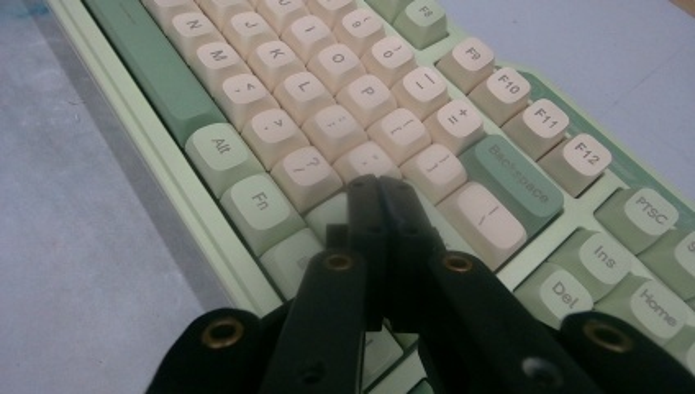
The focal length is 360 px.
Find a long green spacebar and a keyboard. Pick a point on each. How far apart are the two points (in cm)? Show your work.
Long green spacebar: pixel (179, 99), depth: about 12.0 cm
Keyboard: pixel (279, 97), depth: about 12.9 cm
Offset across the image: about 3.2 cm
Depth offset = 12.9 - 12.0 = 0.9 cm
Straight-line distance = sqrt(offset across the image^2 + depth offset^2) = sqrt(3.2^2 + 0.9^2) = 3.3 cm
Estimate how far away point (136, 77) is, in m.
0.129
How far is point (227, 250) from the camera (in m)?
0.106
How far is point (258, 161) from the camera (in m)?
0.117
